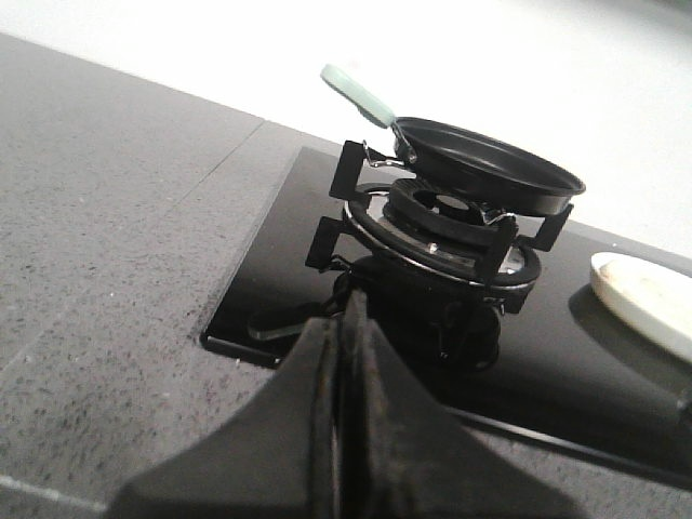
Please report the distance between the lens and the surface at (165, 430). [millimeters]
196 millimeters
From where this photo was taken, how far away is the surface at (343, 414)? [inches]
4 inches
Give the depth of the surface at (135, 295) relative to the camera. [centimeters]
27 centimeters
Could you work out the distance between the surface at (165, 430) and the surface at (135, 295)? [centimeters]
9 centimeters
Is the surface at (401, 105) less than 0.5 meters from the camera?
No
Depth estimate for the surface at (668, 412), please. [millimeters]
319 millimeters
